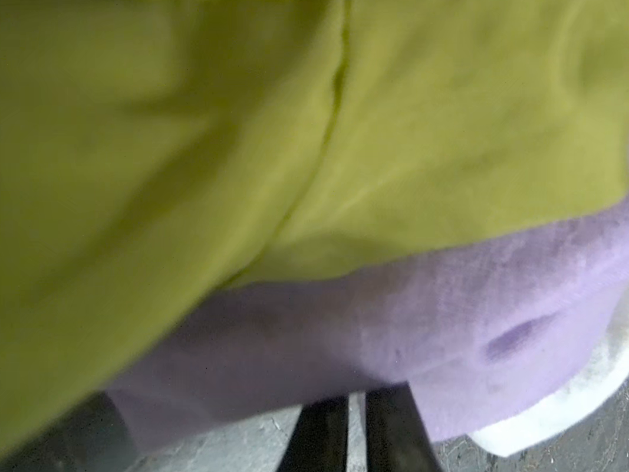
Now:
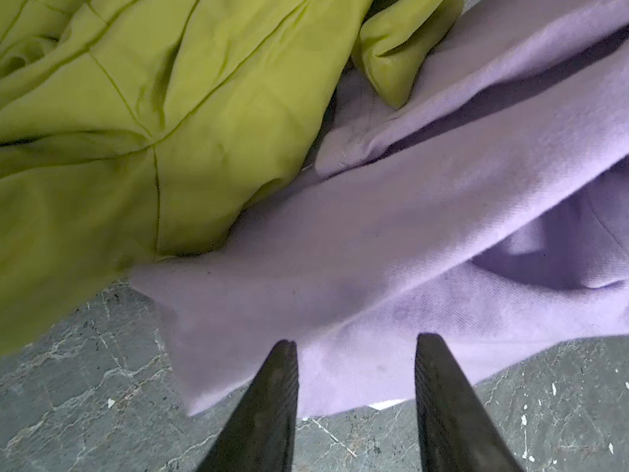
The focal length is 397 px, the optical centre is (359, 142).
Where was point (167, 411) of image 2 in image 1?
out of view
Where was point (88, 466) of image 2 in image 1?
out of view
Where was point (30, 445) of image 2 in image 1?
out of view
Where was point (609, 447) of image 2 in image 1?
out of view
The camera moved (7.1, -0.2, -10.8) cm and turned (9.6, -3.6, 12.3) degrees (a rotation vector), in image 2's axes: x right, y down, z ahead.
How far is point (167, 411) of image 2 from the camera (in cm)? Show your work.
Same point in image 1: out of view, so can't triangulate
Estimated depth ≈ 18.7 cm
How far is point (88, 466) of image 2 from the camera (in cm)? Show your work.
Same point in image 1: out of view, so can't triangulate
Estimated depth ≈ 16.9 cm
